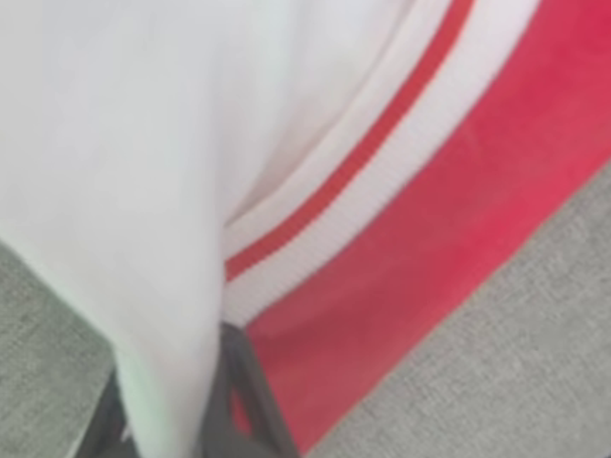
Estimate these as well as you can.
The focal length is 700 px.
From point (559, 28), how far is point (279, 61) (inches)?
2.1 in
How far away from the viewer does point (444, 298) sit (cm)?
14.7 cm
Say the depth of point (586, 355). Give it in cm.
16.7 cm
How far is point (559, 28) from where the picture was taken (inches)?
5.3 in
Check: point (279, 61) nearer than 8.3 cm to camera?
No
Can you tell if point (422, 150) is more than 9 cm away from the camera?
Yes
